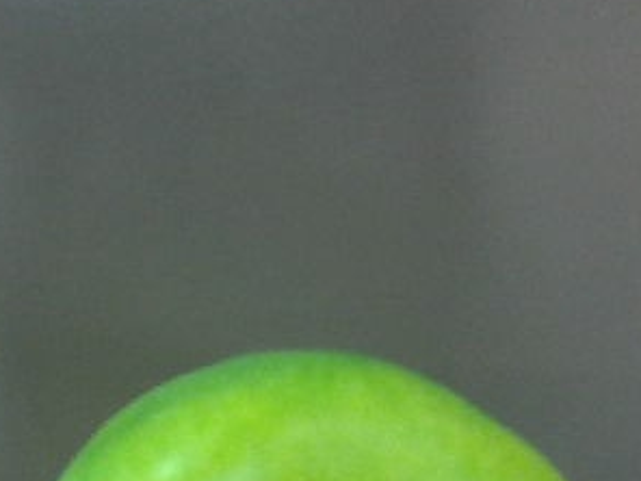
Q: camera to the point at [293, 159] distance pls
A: roughly 179 millimetres
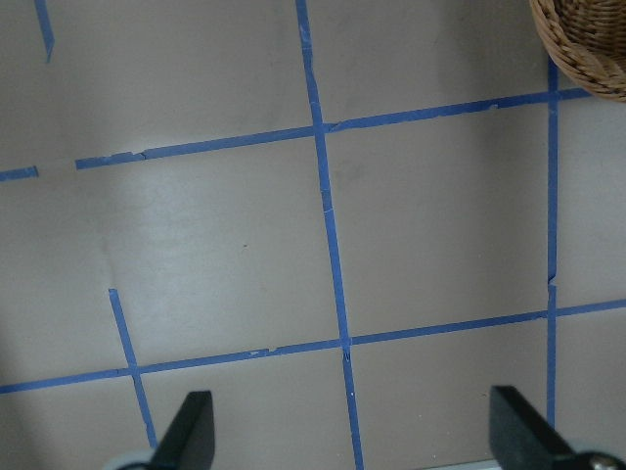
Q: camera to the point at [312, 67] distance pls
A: roughly 441 millimetres
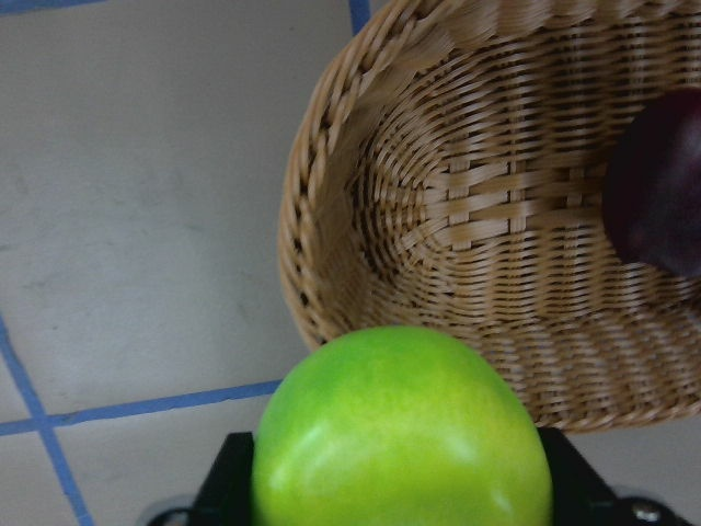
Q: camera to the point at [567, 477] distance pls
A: roughly 124 millimetres
